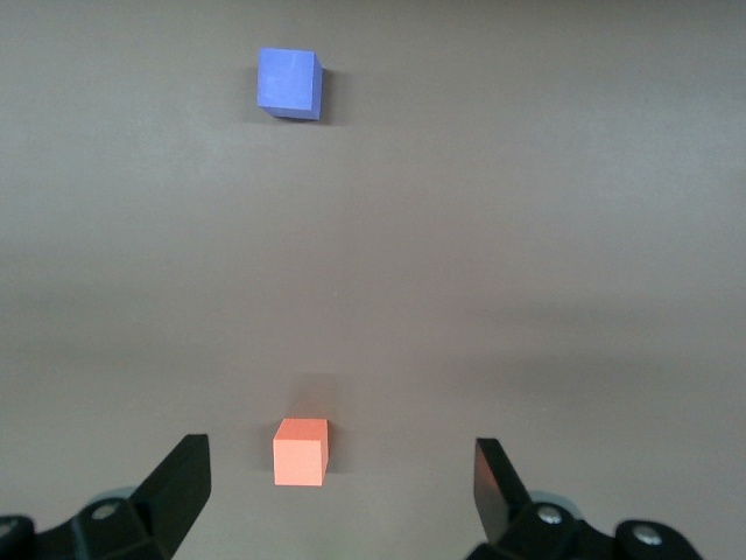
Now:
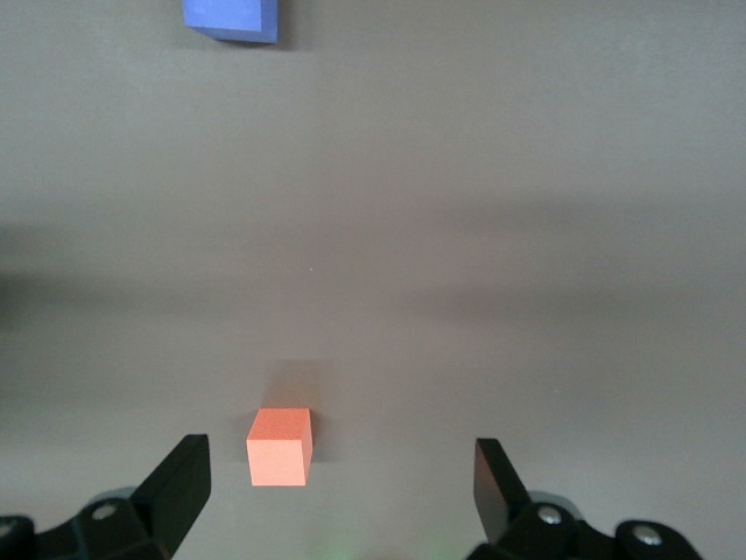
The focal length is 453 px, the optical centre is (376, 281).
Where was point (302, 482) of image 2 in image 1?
[319, 482]
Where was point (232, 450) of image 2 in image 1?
[257, 458]
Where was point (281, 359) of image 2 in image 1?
[306, 372]
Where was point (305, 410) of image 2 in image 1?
[324, 420]
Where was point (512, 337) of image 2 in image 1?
[503, 357]
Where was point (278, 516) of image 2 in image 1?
[292, 527]
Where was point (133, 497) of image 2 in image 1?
on the gripper
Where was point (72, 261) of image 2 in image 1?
[142, 283]
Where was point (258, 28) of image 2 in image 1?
[308, 108]
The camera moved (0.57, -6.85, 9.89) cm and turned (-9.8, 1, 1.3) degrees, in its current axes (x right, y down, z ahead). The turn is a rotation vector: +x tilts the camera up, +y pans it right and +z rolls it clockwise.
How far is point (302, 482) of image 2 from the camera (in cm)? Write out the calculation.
Same point in image 1: (319, 482)
Lens distortion: small
Corrected for the turn = (319, 482) rotated by (9.8, -1, -1.3) degrees = (318, 397)
Disparity in y = 397 - 482 = -85 px
Pixels from centre = 397 - 281 = 116 px
Depth = (focal length * move down - pixels from centre * move ahead) / disparity = (453 * (-6.85) - 116 * 9.89) / (-85) = (-3103.05 - 1147.24) / (-85) = -4250.29 / (-85) = 50.0 cm
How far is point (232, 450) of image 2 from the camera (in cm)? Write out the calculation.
Same point in image 1: (257, 458)
Lens distortion: small
Corrected for the turn = (257, 458) rotated by (9.8, -1, -1.3) degrees = (258, 377)
Disparity in y = 377 - 450 = -73 px
Pixels from centre = 377 - 281 = 96 px
Depth = (focal length * move down - pixels from centre * move ahead) / disparity = (453 * (-6.85) - 96 * 9.89) / (-73) = (-3103.05 - 949.44) / (-73) = -4052.49 / (-73) = 55.5 cm
